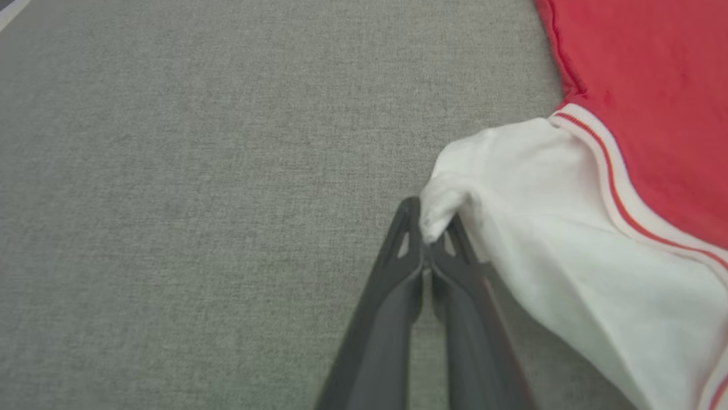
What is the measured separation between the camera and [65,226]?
172 millimetres

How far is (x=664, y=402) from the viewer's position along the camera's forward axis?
0.101m

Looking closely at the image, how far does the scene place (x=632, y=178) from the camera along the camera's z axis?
139mm

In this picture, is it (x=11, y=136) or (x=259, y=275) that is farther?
(x=11, y=136)

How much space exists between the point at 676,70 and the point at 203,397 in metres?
0.250

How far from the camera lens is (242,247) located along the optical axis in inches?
6.20

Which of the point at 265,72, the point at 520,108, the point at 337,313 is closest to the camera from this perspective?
the point at 337,313

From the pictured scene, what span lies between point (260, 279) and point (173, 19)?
18.2 centimetres

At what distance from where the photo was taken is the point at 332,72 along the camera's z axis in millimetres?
195

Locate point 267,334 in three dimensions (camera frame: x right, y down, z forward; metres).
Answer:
(-0.034, 0.046, 0.143)

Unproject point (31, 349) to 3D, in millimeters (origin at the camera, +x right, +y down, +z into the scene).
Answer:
(-121, 53, 152)

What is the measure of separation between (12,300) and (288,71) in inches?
5.88

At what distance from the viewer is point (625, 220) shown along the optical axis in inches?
5.06

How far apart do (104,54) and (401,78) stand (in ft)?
0.570

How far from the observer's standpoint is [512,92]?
0.575 feet

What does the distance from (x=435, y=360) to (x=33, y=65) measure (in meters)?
0.277

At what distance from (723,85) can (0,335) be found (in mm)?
330

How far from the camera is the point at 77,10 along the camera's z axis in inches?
10.34

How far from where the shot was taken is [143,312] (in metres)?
0.152

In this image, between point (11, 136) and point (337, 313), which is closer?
point (337, 313)

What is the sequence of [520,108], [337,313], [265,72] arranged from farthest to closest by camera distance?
[265,72] → [520,108] → [337,313]

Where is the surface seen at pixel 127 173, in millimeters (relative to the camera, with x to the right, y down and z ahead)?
(-105, -15, 181)

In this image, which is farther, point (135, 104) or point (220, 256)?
point (135, 104)
